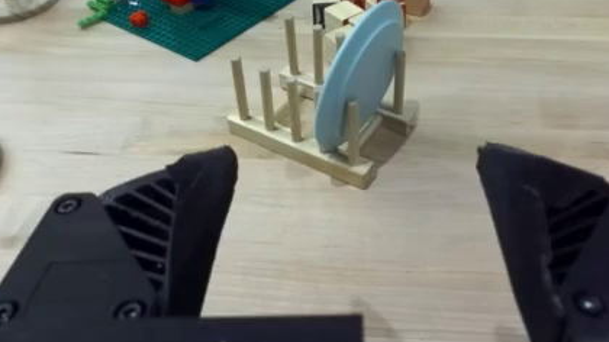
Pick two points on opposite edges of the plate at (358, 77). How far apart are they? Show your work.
True span: about 10.8 cm
Edge pixels: (330, 150), (390, 0)
Apparent span = sqrt((390 - 330)^2 + (150 - 0)^2) = 162 px
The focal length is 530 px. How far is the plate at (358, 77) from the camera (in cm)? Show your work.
Distance = focal length * true span / apparent span = 530 * 10.8 / 162 = 35.3 cm
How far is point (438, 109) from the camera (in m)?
0.45
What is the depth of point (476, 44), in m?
0.53
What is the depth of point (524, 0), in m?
0.59
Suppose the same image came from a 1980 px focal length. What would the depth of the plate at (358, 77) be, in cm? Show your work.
Distance = focal length * true span / apparent span = 1980 * 10.8 / 162 = 132.0 cm
